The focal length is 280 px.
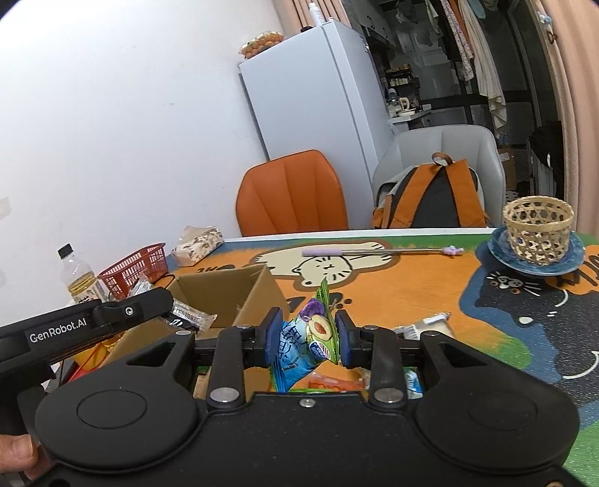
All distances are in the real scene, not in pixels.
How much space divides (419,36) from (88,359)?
3.80 m

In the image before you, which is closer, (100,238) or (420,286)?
(420,286)

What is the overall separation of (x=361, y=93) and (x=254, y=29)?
857 mm

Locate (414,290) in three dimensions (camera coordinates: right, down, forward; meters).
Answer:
(0.151, 0.060, 0.370)

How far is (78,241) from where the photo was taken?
26.02 inches

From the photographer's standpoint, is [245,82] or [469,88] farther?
[469,88]

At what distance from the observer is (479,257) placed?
1.247ft

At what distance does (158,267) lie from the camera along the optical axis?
717 mm

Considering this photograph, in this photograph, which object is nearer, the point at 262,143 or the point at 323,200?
the point at 323,200

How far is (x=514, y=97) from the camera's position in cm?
202.3

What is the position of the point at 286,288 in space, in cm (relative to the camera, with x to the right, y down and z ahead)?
(-3.6, 7.2, 48.3)

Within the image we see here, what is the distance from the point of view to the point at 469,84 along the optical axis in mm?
2108

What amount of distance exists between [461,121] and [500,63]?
0.87 meters

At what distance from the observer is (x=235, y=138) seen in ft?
3.95

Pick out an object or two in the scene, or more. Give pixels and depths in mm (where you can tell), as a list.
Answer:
- clear packet (187, 318)
- red plastic basket (137, 268): 641 mm
- blue plate (516, 261): 296 mm
- long skewer (382, 252): 488 mm

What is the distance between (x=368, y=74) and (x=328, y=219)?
749 millimetres

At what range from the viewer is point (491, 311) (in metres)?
0.28

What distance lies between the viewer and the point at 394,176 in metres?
0.90
